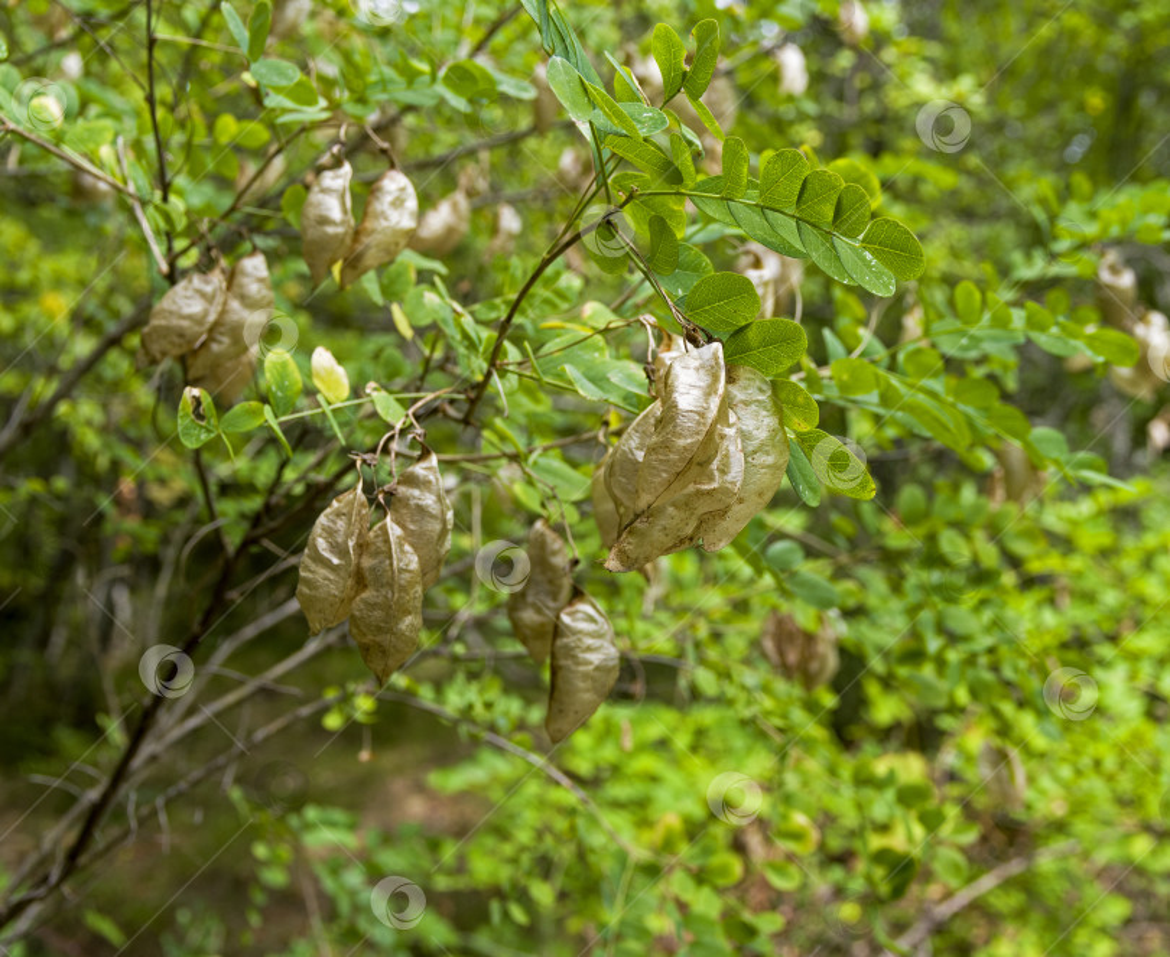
The true width of the green leaflet at pixel column 767, row 345 is 1.7 cm.
In the real world, the longest dimension of the green leaflet at pixel column 767, row 345 is about 2.5 cm.
The depth of the inflated seed pod at pixel column 756, row 455 is 32.6 cm.
The camera sees the green leaflet at pixel column 767, row 345 at a depth of 33.5 cm.
